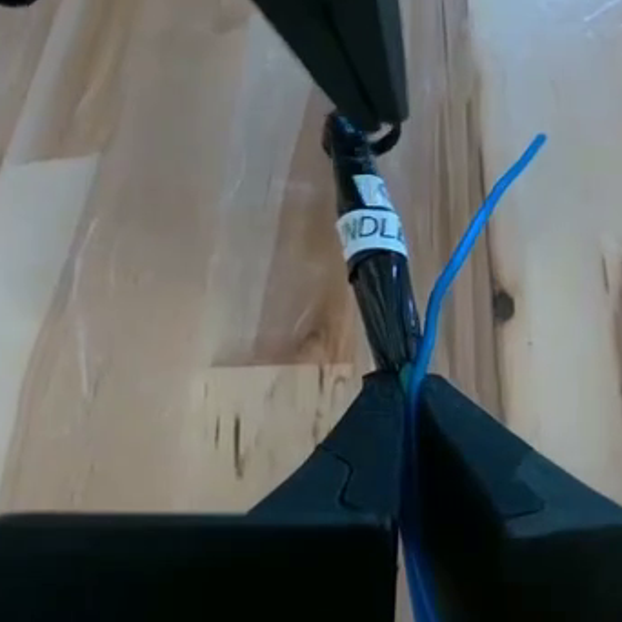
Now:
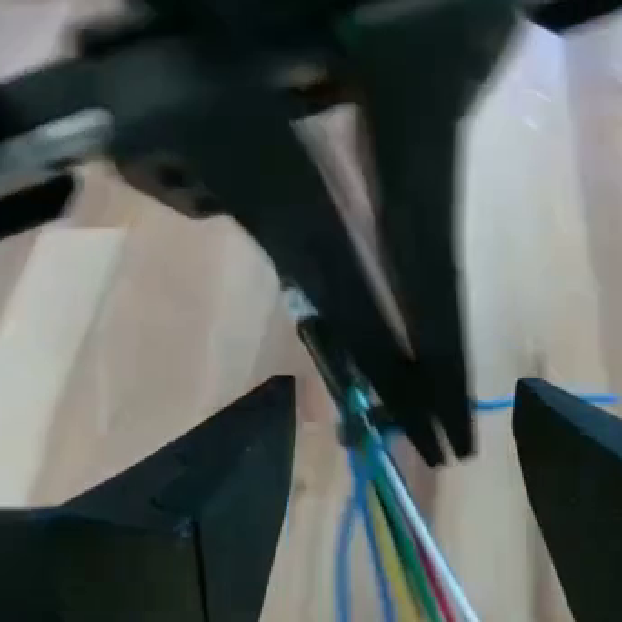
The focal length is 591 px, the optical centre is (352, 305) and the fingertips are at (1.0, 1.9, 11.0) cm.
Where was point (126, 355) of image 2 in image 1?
[108, 300]
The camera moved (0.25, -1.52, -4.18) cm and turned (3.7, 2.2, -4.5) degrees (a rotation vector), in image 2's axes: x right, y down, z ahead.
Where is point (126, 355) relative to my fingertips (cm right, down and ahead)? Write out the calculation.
In image 1: (108, 300)
Lens distortion: small
Without the rotation = (108, 300) rotated by (-3.7, -2.2, 4.5) degrees = (81, 318)
Shift in x = 81 - 126 = -45 px
Pixels from centre = 81 - 352 = -271 px
Depth = (focal length * move right - pixels from centre * move ahead) / shift = (591 * 0.25 - (-271) * (-4.18)) / (-45) = (147.75 - 1132.78) / (-45) = -985.03 / (-45) = 21.9 cm
Right of the camera = (x - centre x) * depth / focal length = (126 - 352) * 21.9 / 591 = -8.4 cm
Down from the camera = (y - centre y) * depth / focal length = (355 - 305) * 21.9 / 591 = 1.9 cm
From the fingertips = (right, down, depth) - fingertips = (-8.4, 1.9, 21.9) - (1.0, 1.9, 11.0) = (-9.4, 0.0, 10.9) cm
Between the fingers? no
